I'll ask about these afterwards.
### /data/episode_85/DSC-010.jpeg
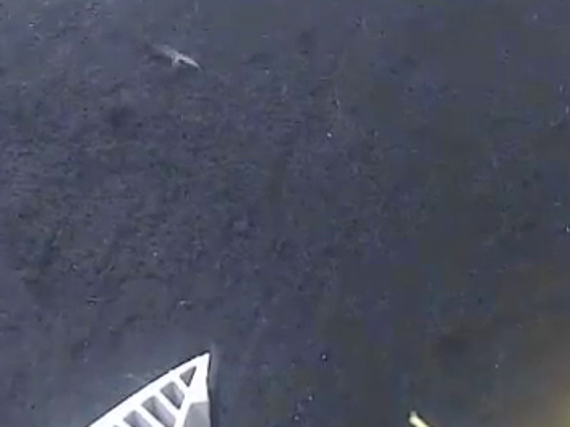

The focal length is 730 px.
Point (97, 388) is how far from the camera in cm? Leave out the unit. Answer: 19.2
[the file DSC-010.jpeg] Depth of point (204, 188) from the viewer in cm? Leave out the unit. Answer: 22.5
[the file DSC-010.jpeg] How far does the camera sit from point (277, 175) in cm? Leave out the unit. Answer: 23.0
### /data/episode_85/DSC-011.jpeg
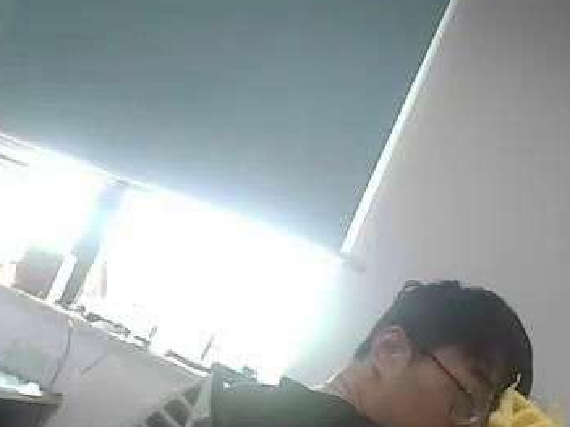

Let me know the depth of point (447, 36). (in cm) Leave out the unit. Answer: 187.4
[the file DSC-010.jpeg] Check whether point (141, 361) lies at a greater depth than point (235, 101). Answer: no
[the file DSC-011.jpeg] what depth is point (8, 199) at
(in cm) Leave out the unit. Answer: 222.5
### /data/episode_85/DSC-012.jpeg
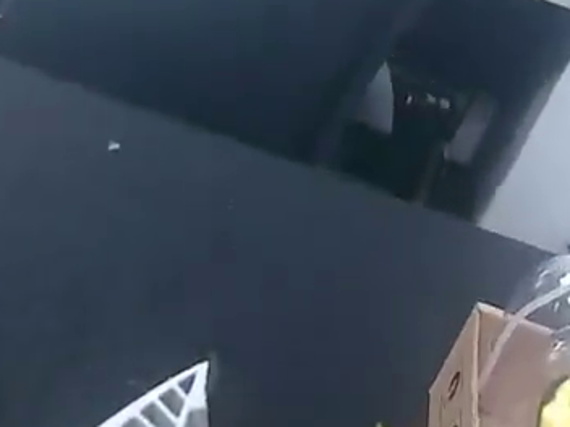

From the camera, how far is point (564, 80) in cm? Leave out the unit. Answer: 182.5
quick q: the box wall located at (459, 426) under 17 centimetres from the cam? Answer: no
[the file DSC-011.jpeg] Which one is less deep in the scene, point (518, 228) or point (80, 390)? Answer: point (518, 228)
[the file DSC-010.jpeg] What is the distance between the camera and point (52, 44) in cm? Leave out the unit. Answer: 24.4
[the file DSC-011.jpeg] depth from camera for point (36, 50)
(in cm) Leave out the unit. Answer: 216.0
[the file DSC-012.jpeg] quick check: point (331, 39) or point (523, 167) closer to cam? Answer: point (331, 39)
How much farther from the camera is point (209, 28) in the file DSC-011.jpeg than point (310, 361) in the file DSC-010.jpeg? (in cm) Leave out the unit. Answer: 184.7
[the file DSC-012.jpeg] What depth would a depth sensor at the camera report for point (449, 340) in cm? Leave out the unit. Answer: 39.1
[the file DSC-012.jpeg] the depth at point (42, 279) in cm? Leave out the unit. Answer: 33.8
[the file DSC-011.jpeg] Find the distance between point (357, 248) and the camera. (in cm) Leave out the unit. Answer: 176.8
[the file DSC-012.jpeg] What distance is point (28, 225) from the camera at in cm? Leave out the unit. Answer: 36.6
